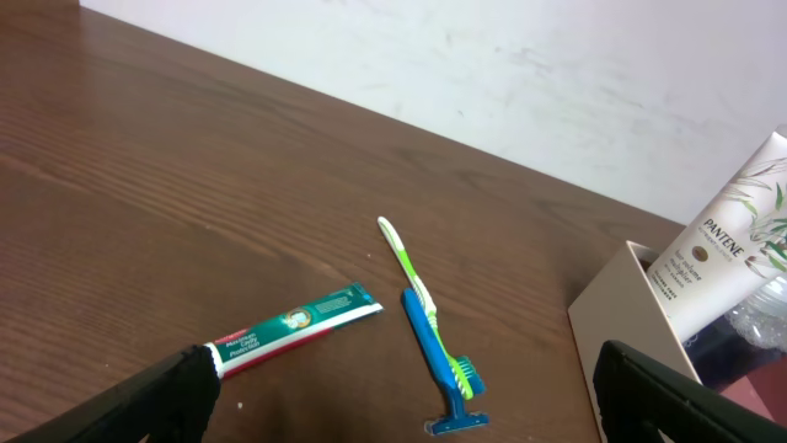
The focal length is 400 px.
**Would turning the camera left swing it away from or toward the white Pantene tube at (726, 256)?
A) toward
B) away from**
B) away from

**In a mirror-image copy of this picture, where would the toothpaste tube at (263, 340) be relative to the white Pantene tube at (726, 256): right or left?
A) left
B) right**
B) right

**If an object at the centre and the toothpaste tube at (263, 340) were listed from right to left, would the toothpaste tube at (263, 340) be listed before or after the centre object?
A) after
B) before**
A) after

